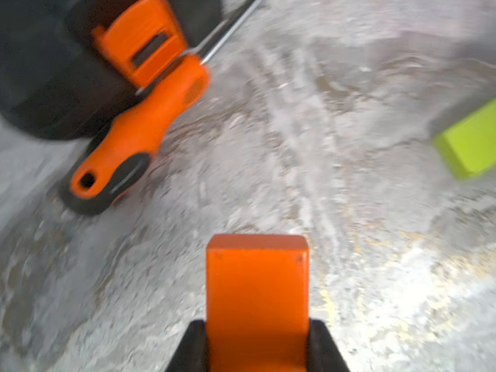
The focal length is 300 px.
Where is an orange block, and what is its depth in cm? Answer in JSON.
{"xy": [258, 324], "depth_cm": 8.1}
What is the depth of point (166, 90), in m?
0.171
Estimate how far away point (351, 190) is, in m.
0.186
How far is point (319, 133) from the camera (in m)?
0.190
